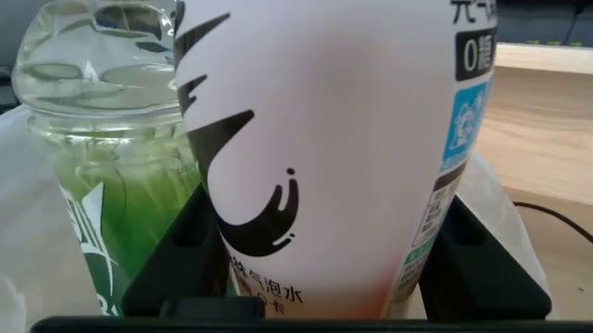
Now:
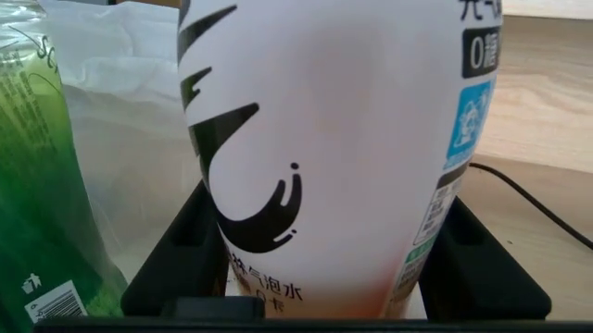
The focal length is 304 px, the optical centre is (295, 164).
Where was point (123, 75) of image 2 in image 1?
hidden
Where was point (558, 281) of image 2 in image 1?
out of view
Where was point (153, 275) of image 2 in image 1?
on the gripper
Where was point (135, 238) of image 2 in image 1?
hidden
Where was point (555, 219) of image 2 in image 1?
out of view
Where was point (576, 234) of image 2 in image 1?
out of view
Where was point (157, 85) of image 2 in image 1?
hidden
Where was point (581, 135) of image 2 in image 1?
out of view
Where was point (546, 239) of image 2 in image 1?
out of view
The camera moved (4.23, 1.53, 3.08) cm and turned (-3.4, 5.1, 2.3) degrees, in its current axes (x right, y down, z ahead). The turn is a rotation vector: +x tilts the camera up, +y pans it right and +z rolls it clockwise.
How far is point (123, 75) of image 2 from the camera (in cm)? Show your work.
In image 1: hidden, so can't triangulate
Depth by eye ≈ 14.6 cm
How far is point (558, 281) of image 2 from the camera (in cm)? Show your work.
In image 1: out of view, so can't triangulate
Depth by eye ≈ 18.6 cm
